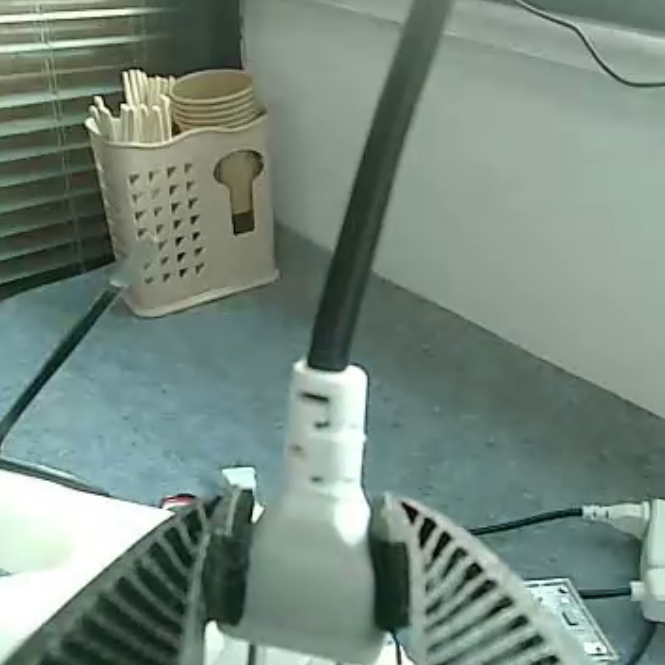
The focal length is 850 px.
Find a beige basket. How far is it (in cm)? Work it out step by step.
Location: (194, 193)
Endpoints: (177, 135), (190, 306)
Size in pixels = √((190 - 177)² + (306 - 135)²) = 171 px
True size ≈ 15.3 cm
Depth = focal length × true size / size in pixels = 850 × 15.3 / 171 = 76.1 cm
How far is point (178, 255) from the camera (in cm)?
73.1
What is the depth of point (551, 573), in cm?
49.5
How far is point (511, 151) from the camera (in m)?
0.625
